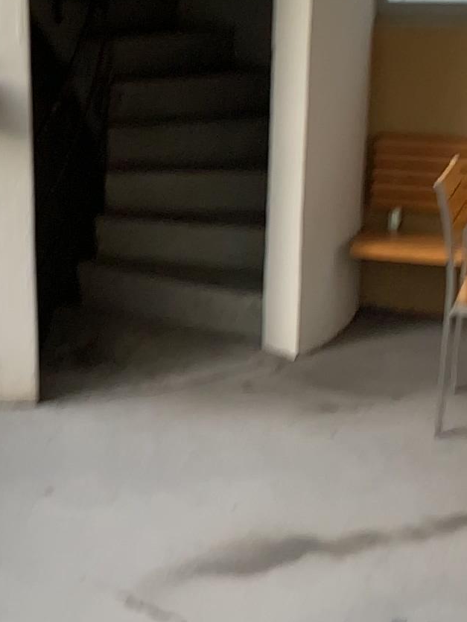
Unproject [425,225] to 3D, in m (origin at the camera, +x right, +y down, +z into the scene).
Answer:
(0.81, -0.36, 5.05)

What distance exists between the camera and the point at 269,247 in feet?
15.1

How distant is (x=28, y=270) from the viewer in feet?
13.0

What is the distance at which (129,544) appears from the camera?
10.6 feet

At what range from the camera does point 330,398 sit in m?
4.26

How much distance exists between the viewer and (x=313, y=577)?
122 inches

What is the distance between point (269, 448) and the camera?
3.84 meters

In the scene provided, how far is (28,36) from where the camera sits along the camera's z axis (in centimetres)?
374

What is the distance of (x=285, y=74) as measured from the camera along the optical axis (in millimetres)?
4440

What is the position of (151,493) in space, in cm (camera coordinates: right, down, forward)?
(-24, 53, 351)

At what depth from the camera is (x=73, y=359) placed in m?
4.52
